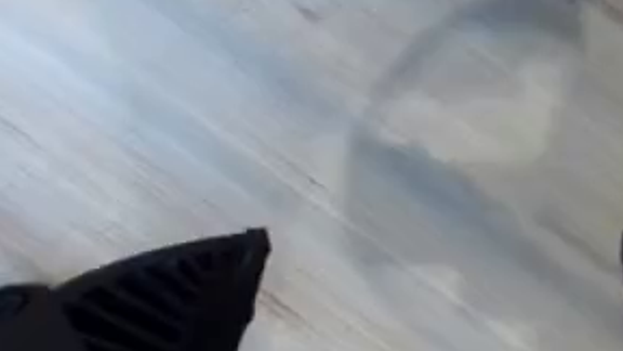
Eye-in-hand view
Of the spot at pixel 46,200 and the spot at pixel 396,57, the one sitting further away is the spot at pixel 46,200.
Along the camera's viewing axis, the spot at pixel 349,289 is 38 cm out.
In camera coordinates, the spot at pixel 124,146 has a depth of 39 cm.
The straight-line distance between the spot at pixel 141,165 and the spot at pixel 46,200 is 5 cm.
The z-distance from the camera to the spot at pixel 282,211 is 38 cm.
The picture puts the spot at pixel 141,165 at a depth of 39 cm.
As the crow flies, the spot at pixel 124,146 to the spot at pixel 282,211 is 8 cm.
